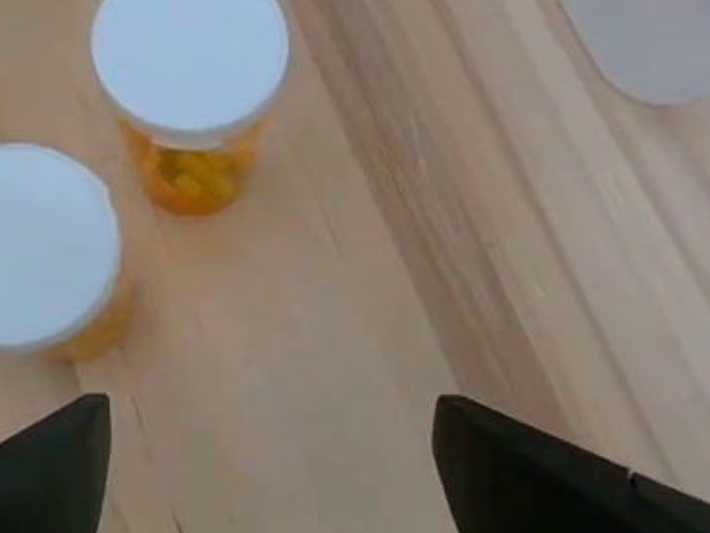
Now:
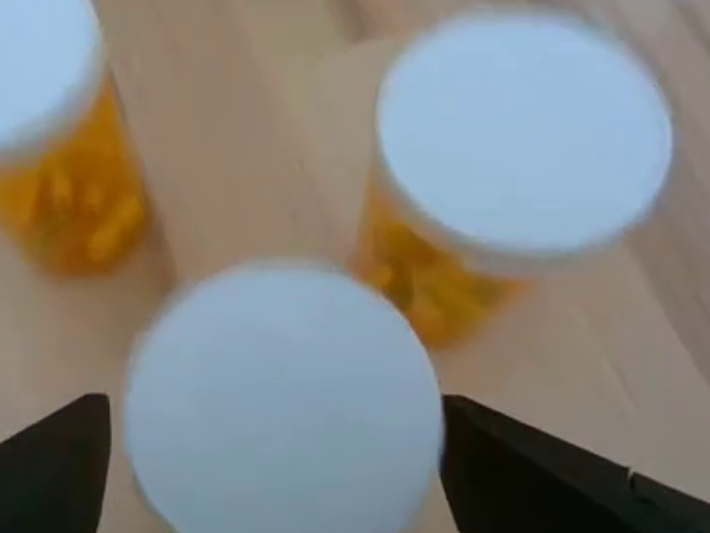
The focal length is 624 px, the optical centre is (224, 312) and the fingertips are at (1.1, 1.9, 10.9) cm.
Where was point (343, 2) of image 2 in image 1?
out of view
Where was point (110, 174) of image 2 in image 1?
out of view
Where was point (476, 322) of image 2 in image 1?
[222, 188]
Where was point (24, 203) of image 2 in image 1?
out of view
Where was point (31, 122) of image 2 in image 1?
out of view
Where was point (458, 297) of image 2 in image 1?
[207, 171]
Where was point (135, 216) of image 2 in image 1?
out of view
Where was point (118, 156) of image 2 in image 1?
out of view
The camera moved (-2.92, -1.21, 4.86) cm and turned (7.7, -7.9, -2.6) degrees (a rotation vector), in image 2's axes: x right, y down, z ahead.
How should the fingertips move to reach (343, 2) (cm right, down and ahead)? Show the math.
In image 1: out of view, so can't triangulate
Estimated depth ≈ 19.0 cm
Right of the camera = (x - centre x) × depth / focal length = (343 - 224) × 19.0 / 624 = 3.6 cm
Down from the camera = (y - centre y) × depth / focal length = (2 - 312) × 19.0 / 624 = -9.4 cm
From the fingertips = (right, down, depth) - fingertips = (3.6, -9.4, 19.0) - (1.1, 1.9, 10.9) = (2.5, -11.3, 8.1) cm
Would the fingertips close on that exact spot? no
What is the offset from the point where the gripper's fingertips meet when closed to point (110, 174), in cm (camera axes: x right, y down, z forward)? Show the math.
In image 1: out of view, so can't triangulate
Estimated depth ≈ 14.4 cm
Right of the camera = (x - centre x) × depth / focal length = (110 - 224) × 14.4 / 624 = -2.6 cm
Down from the camera = (y - centre y) × depth / focal length = (174 - 312) × 14.4 / 624 = -3.2 cm
From the fingertips = (right, down, depth) - fingertips = (-2.6, -3.2, 14.4) - (1.1, 1.9, 10.9) = (-3.7, -5.1, 3.5) cm
Would the fingertips close on that exact spot? no
